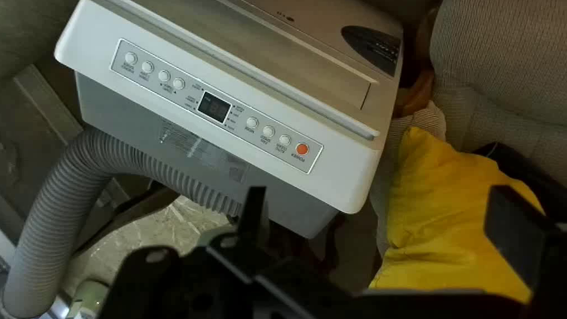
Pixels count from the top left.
Q: From where this photo was taken, how far away is the yellow cushion at [445, 211] in millimeters? Leave out the unit.
A: 638
Q: Looking at this photo, what's the depth of the small display at [214, 106] in millimeters? Leave out the unit.
A: 569
Q: Give me the range from the camera to the orange POWER button at [302, 149]. In millimeters, please. Leave out the unit.
A: 564
